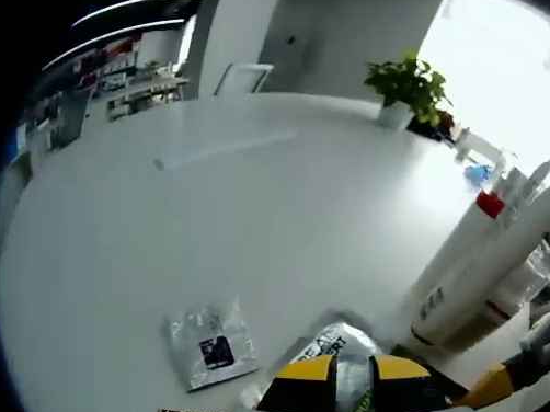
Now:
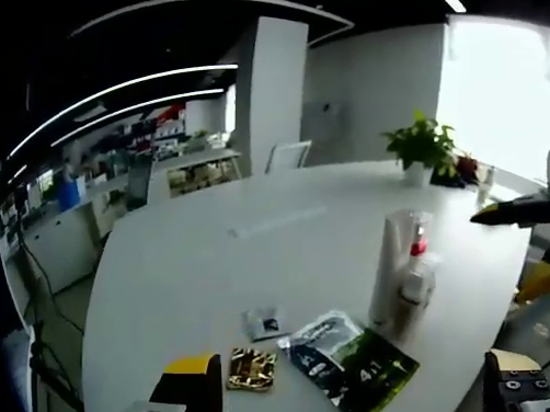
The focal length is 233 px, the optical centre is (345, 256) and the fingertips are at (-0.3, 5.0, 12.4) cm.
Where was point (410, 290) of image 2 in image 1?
[509, 297]
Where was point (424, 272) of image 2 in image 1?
[537, 267]
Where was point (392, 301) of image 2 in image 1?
[467, 307]
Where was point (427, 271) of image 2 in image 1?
[540, 267]
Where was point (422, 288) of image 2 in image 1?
[526, 294]
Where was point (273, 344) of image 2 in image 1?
[230, 397]
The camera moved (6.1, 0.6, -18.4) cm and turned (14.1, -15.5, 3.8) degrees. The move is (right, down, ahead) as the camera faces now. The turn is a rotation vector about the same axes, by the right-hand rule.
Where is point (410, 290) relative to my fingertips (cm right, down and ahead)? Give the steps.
In image 1: (509, 297)
Lens distortion: too large to triangulate
Depth ≈ 26.3 cm
Right of the camera ≈ 7.6 cm
Down from the camera ≈ 4.0 cm
Offset = (right, down, depth) - fingertips = (7.6, 4.0, 26.3) - (-0.3, 5.0, 12.4) = (7.9, -1.0, 13.9) cm
Is that point where the fingertips would close? no
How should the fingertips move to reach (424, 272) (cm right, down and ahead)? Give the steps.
In image 1: (537, 267)
Lens distortion: too large to triangulate
Depth ≈ 25.5 cm
Right of the camera ≈ 9.0 cm
Down from the camera ≈ 1.8 cm
Offset = (right, down, depth) - fingertips = (9.0, 1.8, 25.5) - (-0.3, 5.0, 12.4) = (9.3, -3.2, 13.1) cm
Is that point where the fingertips would close? no
